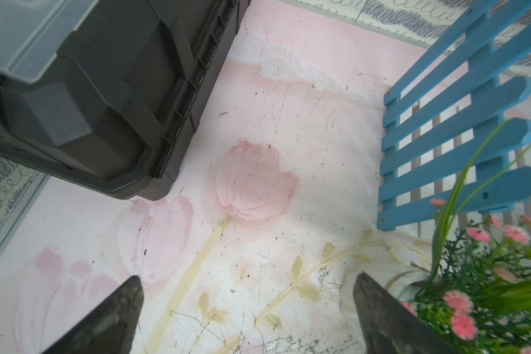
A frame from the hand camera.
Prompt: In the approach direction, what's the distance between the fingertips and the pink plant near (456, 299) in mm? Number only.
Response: 7

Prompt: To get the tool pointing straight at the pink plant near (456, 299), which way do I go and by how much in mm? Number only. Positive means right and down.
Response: (106, 19)

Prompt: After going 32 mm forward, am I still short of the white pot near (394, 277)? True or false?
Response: True.

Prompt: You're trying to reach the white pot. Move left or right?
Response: right

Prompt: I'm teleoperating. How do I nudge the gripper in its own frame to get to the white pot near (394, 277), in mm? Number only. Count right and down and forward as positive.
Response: (135, 90, 71)

